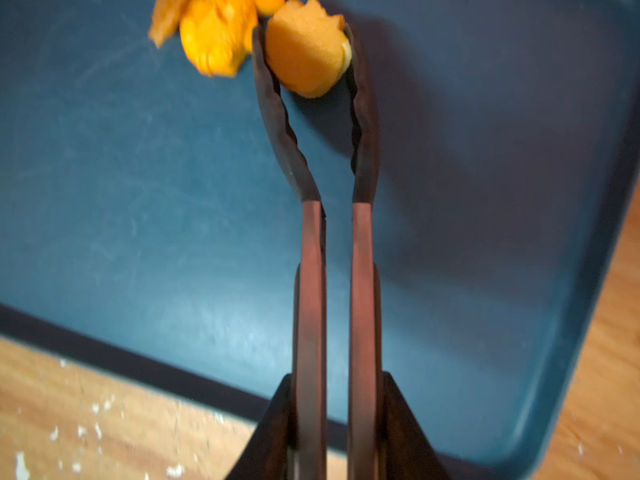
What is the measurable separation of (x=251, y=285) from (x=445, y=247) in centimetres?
11.3

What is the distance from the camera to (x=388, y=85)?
0.145m

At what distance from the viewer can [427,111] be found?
144 millimetres

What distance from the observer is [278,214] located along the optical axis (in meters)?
0.156

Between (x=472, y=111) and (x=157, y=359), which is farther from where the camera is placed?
(x=157, y=359)

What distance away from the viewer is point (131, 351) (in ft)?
0.567

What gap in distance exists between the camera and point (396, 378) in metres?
0.156

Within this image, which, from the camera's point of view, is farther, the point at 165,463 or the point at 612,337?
the point at 165,463

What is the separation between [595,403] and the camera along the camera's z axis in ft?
0.485

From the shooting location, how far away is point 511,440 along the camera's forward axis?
15.1 centimetres

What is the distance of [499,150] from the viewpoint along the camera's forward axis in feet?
0.463

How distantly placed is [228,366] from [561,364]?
18.7cm

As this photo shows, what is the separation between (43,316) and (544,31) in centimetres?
32.8

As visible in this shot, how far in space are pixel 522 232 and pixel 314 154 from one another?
0.122 m

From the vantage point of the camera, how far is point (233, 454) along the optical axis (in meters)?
0.175

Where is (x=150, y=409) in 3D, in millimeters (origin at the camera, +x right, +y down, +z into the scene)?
(-105, 99, 179)

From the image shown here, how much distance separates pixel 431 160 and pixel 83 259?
210 mm

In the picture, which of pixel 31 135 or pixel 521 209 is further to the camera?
pixel 31 135

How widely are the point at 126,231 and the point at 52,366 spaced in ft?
0.321

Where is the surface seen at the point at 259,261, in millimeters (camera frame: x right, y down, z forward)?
(-34, 12, 159)

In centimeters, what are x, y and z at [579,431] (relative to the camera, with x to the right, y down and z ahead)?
(15.3, 10.5, 15.0)
